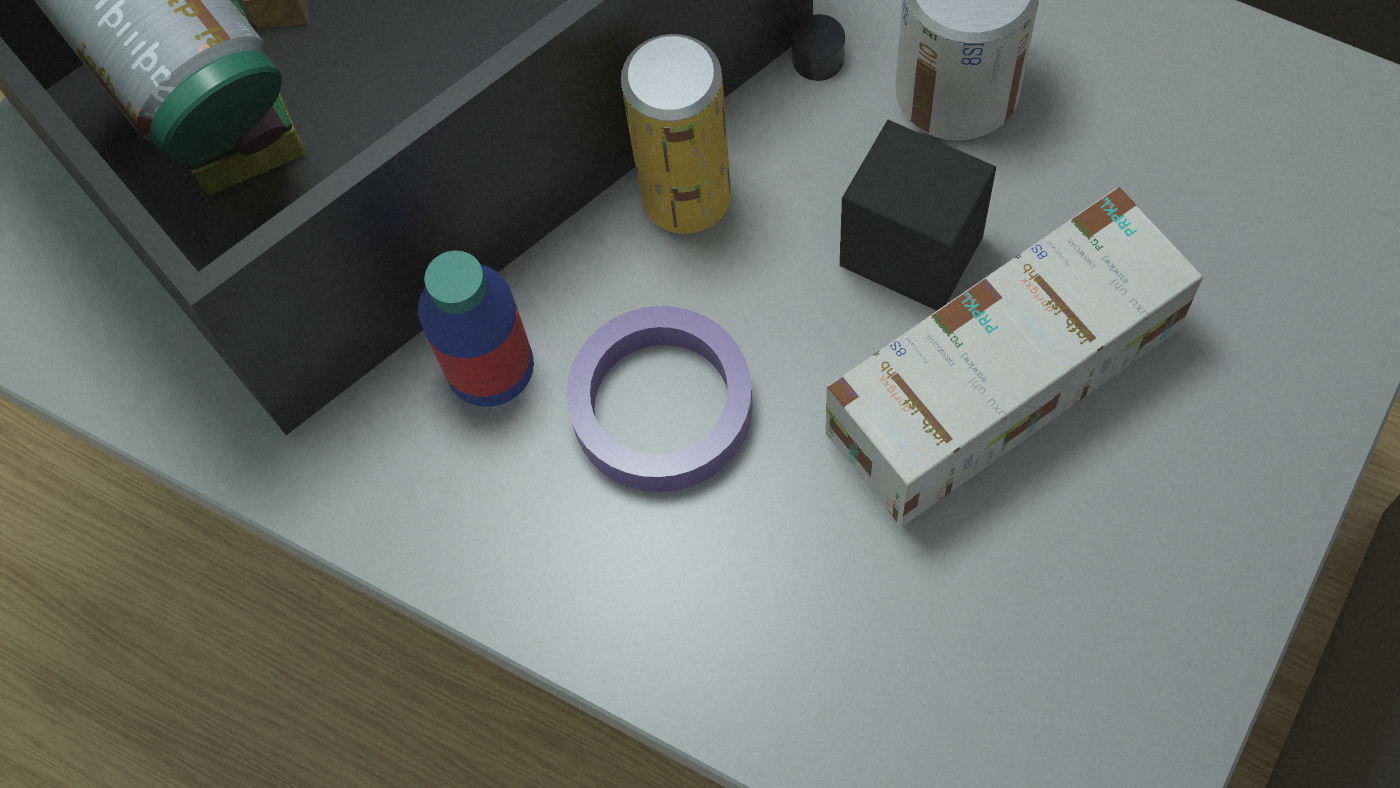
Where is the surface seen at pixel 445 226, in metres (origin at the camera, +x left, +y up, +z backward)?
(0.137, 0.090, -0.971)

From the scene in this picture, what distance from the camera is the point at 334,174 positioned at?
0.89m

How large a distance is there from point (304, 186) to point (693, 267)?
0.789 ft

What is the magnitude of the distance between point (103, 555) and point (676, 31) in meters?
0.92

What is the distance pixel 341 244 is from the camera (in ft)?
2.99

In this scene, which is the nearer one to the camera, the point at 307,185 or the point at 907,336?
the point at 907,336

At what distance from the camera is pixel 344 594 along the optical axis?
1.62 metres

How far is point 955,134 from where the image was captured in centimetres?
105.6

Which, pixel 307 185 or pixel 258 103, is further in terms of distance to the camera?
pixel 307 185

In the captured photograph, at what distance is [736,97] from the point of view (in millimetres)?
1087

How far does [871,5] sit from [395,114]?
0.30 metres

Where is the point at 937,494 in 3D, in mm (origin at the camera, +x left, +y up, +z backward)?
(-128, -54, -967)

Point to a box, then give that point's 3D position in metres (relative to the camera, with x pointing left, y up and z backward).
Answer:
(914, 214), at (-0.114, 0.095, -0.957)

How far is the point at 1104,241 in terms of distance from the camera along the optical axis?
37.80 inches

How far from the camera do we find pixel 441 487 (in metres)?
1.00

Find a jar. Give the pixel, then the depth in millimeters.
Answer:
[174, 68], 921 millimeters

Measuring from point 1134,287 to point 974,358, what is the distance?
0.09 metres

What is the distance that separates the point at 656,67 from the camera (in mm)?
941
